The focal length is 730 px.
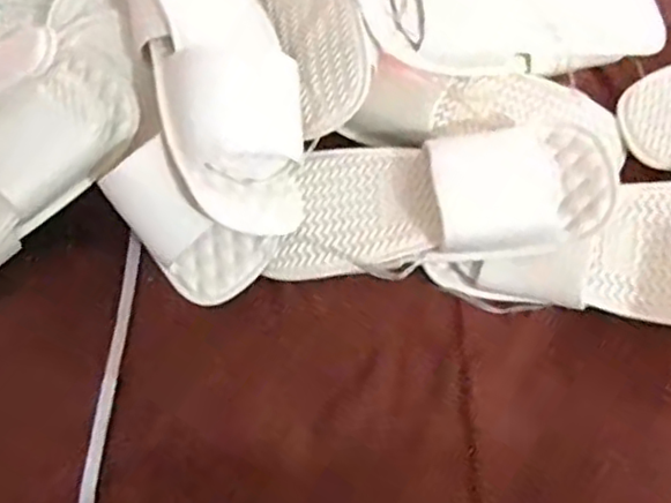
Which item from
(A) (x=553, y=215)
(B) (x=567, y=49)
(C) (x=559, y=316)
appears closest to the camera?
(A) (x=553, y=215)

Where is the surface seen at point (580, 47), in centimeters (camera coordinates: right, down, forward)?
(19.9, -16.5, 60.1)

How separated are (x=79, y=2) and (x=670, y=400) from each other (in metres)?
0.54

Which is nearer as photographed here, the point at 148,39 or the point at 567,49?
the point at 148,39

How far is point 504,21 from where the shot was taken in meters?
0.57

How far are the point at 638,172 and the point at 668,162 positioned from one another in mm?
23

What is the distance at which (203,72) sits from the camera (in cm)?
50.2

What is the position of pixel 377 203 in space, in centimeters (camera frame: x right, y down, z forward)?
(3.0, -3.4, 52.6)

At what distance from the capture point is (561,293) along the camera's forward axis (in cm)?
50.2

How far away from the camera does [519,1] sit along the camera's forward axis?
56.5 centimetres

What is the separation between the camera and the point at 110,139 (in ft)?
1.73

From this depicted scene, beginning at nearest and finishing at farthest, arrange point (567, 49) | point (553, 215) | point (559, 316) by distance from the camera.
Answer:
1. point (553, 215)
2. point (559, 316)
3. point (567, 49)

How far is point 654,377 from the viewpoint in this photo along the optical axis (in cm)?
51.4

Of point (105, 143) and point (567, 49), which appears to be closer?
point (105, 143)

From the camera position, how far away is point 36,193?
19.98 inches

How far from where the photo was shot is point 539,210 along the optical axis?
0.49 meters

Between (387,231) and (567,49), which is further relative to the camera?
(567,49)

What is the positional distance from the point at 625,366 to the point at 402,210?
19.5 cm

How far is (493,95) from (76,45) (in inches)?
12.60

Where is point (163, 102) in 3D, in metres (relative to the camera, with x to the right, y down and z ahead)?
(-0.118, -0.102, 0.500)

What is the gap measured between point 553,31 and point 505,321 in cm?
23.6

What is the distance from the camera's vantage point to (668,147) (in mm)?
579

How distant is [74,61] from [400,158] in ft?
0.81
